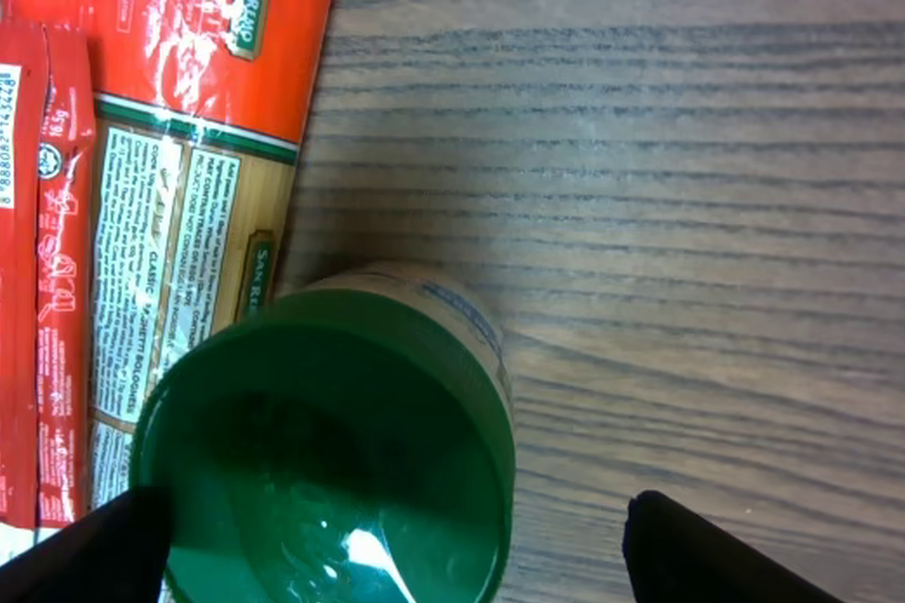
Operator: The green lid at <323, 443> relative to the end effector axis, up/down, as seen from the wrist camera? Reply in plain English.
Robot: Just 1.5 cm up.
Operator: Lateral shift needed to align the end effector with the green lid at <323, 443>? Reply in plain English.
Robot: From here, 1.2 cm to the left.
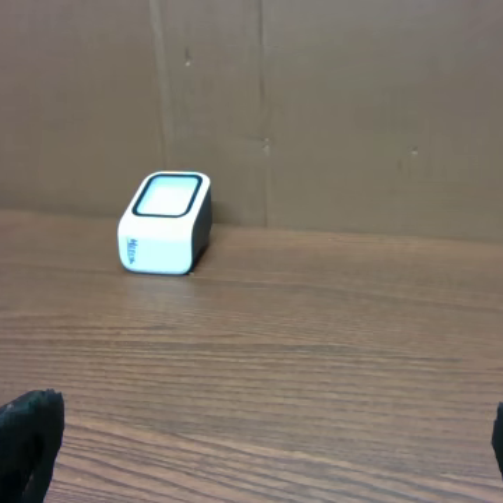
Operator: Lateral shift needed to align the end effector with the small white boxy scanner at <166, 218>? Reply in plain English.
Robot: From here, 13.2 cm to the left.
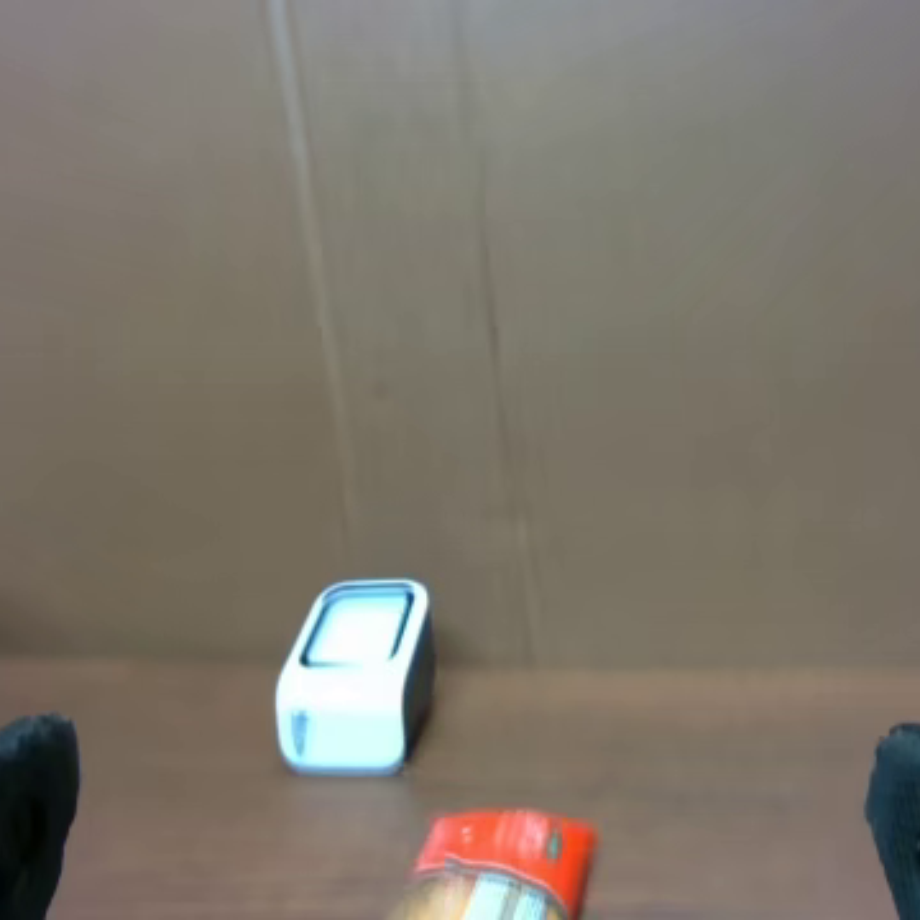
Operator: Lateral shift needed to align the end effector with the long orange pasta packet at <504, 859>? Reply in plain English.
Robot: From here, 1.1 cm to the right.
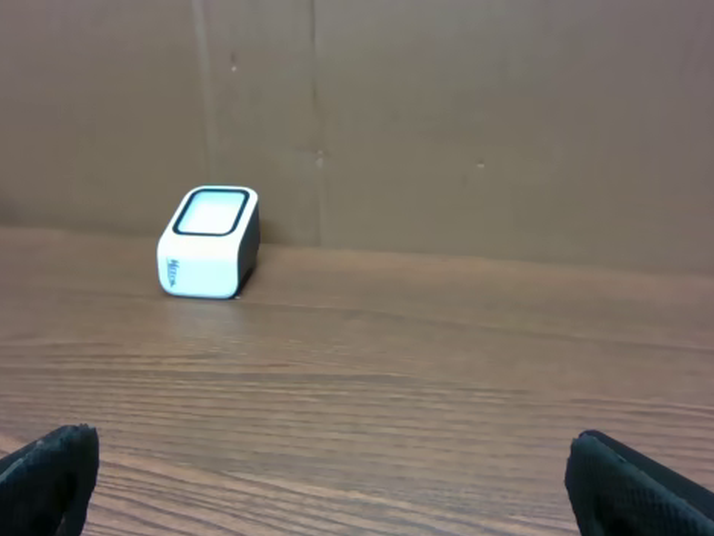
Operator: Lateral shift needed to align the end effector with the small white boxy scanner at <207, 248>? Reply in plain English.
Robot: From here, 13.2 cm to the left.
